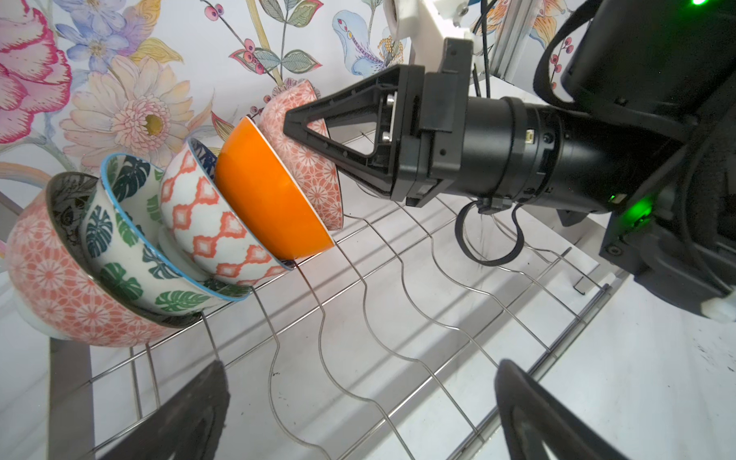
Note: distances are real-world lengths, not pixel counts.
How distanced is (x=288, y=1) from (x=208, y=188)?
0.965 ft

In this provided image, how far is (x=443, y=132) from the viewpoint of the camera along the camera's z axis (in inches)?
4.99

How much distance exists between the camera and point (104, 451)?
164 millimetres

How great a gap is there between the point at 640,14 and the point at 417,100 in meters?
0.091

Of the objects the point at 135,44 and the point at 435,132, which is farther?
the point at 135,44

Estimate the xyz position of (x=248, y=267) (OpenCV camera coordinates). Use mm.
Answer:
(-77, 22, 175)

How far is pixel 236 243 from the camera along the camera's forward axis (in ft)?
0.535

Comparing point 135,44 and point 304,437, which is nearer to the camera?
point 304,437

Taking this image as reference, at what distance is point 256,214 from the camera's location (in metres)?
0.177

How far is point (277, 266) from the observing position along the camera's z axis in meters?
0.185

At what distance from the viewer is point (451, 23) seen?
0.170 meters

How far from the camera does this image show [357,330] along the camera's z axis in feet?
0.791

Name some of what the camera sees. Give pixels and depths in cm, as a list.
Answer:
- bowls (212, 220): 15.7 cm

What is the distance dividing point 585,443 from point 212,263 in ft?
0.589

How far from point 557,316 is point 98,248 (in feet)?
1.117

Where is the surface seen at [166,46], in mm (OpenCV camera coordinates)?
(-216, -184, 283)

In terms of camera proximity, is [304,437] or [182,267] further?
[304,437]

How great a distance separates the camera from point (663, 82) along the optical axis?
110mm
